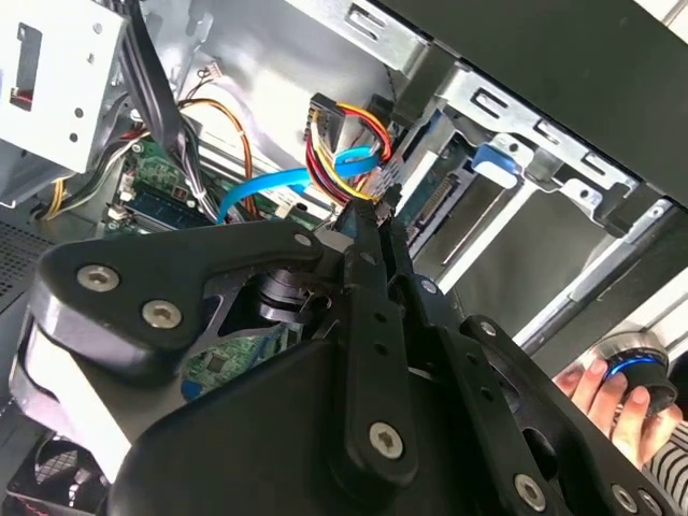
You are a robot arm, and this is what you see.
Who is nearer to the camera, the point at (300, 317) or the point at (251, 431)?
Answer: The point at (251, 431).
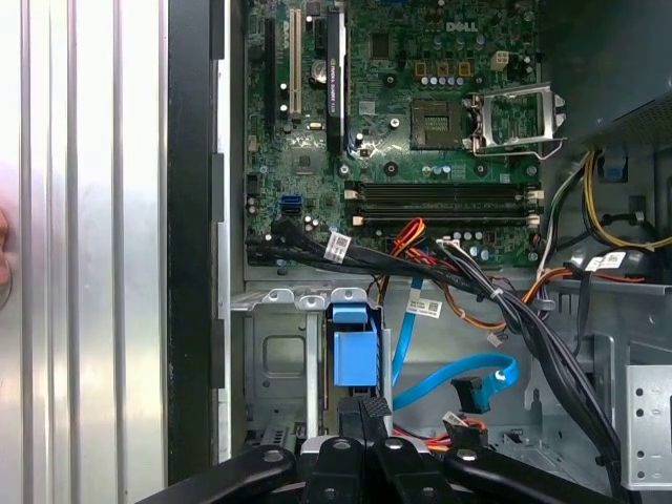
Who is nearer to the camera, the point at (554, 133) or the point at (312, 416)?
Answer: The point at (312, 416).
